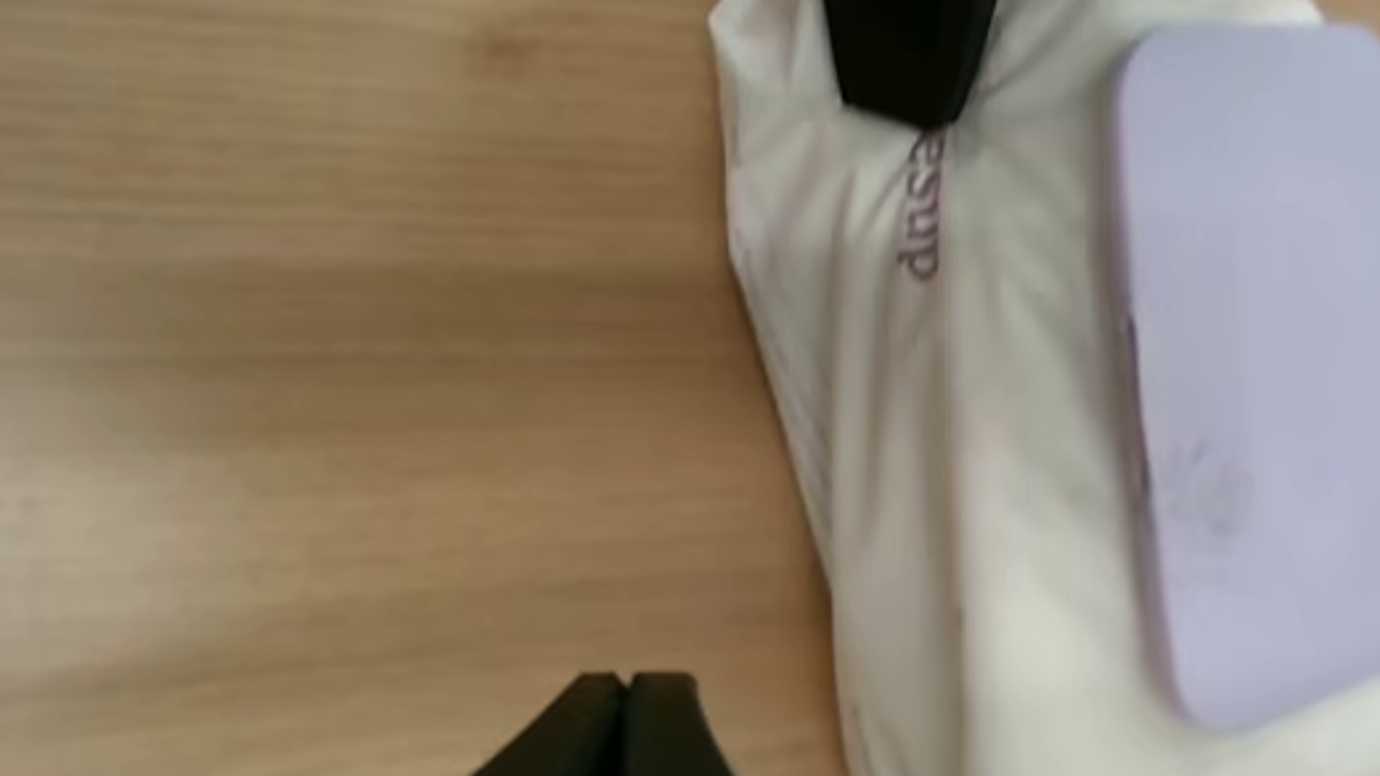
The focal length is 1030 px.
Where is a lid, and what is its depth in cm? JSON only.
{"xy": [1278, 366], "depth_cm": 17.0}
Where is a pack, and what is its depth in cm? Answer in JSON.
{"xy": [1010, 496], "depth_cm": 16.5}
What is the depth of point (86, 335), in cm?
17.5
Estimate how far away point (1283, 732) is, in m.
0.179
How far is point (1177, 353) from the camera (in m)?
0.163
